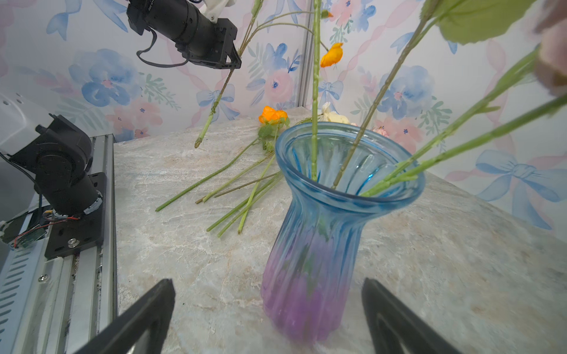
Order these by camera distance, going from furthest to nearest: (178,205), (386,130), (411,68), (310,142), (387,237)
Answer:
(386,130) > (411,68) > (178,205) > (387,237) > (310,142)

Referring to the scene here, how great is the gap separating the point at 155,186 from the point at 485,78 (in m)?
0.751

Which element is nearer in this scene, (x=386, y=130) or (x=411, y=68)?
(x=411, y=68)

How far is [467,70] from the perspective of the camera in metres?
0.449

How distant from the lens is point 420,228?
15.07 inches

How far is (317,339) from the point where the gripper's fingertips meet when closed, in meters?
0.205

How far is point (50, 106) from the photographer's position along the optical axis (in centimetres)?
50.9

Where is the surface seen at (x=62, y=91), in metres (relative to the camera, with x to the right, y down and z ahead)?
(-0.526, -0.206, 0.507)

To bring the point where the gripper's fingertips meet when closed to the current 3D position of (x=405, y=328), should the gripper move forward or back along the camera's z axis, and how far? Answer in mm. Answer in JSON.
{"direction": "back", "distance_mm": 29}

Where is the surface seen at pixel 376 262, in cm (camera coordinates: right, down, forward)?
(17.7, 13.2, 32.2)

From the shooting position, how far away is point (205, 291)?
0.915ft

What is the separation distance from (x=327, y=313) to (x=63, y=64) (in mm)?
740

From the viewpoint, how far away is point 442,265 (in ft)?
1.068

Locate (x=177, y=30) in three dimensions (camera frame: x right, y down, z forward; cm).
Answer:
(-13.1, -20.0, 29.0)

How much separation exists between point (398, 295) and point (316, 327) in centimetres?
14.9

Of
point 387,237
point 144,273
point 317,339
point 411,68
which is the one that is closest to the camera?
point 317,339

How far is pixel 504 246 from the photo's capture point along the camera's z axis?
36.0 centimetres

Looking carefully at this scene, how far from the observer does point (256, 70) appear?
0.745 meters

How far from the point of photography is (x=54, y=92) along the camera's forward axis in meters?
0.501

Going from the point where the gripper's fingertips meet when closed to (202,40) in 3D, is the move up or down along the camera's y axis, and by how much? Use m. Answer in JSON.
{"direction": "up", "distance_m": 0.259}

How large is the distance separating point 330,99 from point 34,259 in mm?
876

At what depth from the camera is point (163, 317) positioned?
0.278 feet

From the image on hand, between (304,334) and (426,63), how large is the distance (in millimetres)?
636

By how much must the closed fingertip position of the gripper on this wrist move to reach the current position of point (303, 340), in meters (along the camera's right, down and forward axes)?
(0.044, 0.136, 0.146)

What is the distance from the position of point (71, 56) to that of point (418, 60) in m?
0.874

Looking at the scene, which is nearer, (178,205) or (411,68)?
(178,205)
